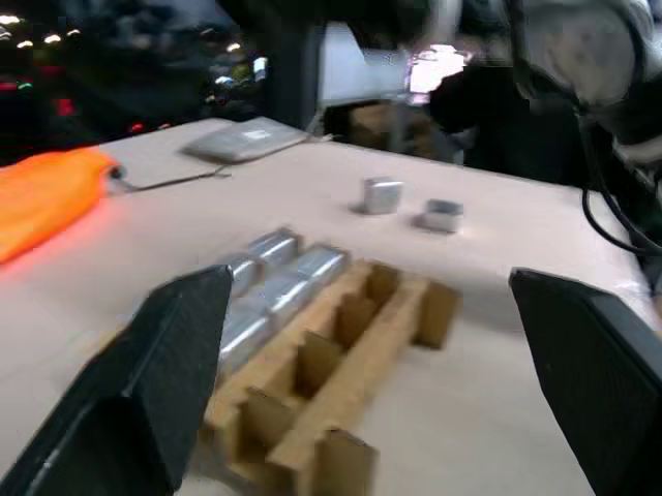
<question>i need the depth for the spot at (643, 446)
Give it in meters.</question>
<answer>About 0.061m from the camera.</answer>
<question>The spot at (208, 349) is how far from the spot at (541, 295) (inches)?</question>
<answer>2.8in or so.</answer>
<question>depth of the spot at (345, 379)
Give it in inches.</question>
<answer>8.4in or so.</answer>
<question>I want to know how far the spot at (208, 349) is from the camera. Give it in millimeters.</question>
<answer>The depth is 84mm.</answer>
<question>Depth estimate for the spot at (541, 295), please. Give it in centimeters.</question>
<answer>Its depth is about 8.8cm.</answer>
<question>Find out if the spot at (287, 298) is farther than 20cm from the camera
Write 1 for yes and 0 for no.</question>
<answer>1</answer>
